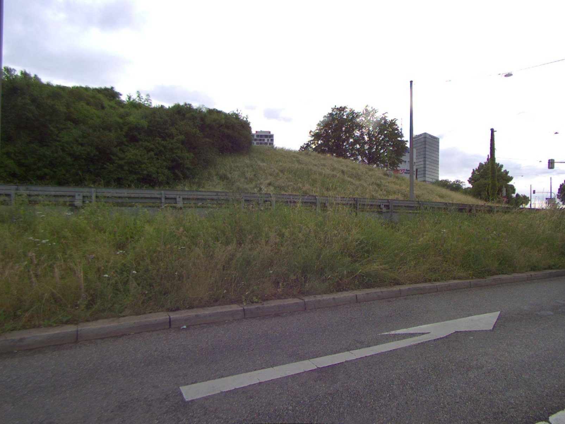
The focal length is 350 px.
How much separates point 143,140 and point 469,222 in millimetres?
19833

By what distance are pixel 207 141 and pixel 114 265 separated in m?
21.9

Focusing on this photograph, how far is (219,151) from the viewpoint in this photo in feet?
107

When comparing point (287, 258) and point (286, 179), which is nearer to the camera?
point (287, 258)

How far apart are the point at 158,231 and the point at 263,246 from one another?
1844 mm

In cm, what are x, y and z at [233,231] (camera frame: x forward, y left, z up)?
(683, 96, -38)

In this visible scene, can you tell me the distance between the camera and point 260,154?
34017 millimetres

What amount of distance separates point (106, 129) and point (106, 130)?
596 mm

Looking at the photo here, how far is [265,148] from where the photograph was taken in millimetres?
38021

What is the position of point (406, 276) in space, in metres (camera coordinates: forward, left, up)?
(6.79, -2.45, -1.22)

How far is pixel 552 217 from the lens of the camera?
1057 centimetres

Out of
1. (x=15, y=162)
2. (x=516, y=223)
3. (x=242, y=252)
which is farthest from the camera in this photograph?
(x=15, y=162)

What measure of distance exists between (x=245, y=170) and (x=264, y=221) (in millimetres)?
21919

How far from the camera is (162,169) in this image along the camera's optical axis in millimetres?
22815

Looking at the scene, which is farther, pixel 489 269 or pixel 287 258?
pixel 489 269

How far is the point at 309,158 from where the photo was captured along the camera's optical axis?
3797 cm

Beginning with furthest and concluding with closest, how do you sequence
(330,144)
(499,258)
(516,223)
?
1. (330,144)
2. (516,223)
3. (499,258)

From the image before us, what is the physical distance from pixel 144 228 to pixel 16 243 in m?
1.76

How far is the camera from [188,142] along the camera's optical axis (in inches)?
1005

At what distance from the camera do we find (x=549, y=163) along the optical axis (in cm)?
3603

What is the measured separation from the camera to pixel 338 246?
23.6 ft

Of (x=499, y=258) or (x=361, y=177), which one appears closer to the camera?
(x=499, y=258)

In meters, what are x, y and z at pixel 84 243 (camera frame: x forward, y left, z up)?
(5.55, 3.12, -0.48)
